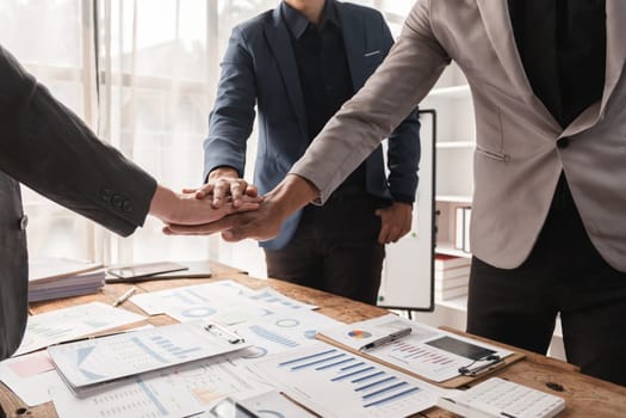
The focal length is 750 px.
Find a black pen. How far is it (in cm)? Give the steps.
Position in the image: (386, 338)
Edges: (359, 350), (411, 329)
Apparent span = sqrt((411 - 359)**2 + (350 - 329)**2) = 56 px
Actual span ~ 9.0 cm
Depth = focal length * actual span / apparent span = 750 * 9.0 / 56 = 120.5 cm
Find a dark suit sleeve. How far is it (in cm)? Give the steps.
Position in the image: (403, 151)
Edges: (382, 22), (406, 201)
Apparent span = sqrt((406 - 382)**2 + (201 - 22)**2) = 181 px
Actual span ~ 43.6 cm
Depth = focal length * actual span / apparent span = 750 * 43.6 / 181 = 180.7 cm
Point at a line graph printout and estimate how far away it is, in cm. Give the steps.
Position in the image: (138, 352)
Edges: (57, 367), (246, 343)
Apparent span = sqrt((246 - 57)**2 + (367 - 343)**2) = 191 px
Actual span ~ 28.5 cm
Depth = focal length * actual span / apparent span = 750 * 28.5 / 191 = 111.9 cm
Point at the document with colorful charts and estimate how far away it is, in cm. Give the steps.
Position in the image: (420, 350)
Edges: (322, 331), (520, 357)
Apparent span = sqrt((520 - 322)**2 + (357 - 331)**2) = 200 px
Actual span ~ 30.5 cm
Depth = focal length * actual span / apparent span = 750 * 30.5 / 200 = 114.4 cm
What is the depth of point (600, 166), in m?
1.185
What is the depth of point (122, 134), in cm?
227.7
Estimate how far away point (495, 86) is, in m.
1.263
